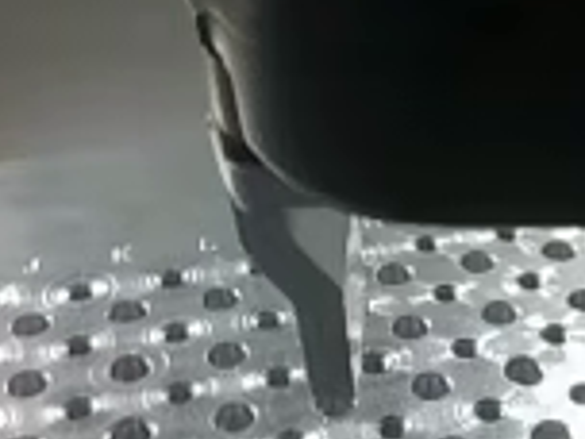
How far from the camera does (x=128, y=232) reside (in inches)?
11.54

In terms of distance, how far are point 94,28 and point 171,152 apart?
6.244ft

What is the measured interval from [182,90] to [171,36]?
206 mm

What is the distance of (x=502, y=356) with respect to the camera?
24.3cm

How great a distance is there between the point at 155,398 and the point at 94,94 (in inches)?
69.56

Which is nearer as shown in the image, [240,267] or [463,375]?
[463,375]

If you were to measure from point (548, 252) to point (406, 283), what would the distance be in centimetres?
3.6

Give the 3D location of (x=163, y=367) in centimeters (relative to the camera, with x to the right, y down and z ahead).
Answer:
(-2.7, 3.1, 25.0)

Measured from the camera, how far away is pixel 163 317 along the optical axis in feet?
0.868

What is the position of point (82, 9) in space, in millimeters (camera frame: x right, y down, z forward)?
(-372, -376, 2255)

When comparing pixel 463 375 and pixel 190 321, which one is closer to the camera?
pixel 463 375

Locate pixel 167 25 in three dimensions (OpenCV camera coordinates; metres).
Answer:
(-0.215, -0.341, 2.175)

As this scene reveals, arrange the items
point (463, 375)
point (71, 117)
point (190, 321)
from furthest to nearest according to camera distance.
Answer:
point (71, 117)
point (190, 321)
point (463, 375)

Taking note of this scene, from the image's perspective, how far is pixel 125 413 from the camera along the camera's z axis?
23.9cm

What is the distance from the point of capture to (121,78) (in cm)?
200.6

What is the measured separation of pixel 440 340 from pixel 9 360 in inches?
3.55

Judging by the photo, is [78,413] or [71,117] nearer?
[78,413]

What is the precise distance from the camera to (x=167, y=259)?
282 mm

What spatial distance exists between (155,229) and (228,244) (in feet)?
0.064

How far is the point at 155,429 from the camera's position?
0.771 ft

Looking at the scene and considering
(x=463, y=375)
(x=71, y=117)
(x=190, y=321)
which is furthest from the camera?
(x=71, y=117)

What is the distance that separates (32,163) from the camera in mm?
325

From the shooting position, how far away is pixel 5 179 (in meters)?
0.320
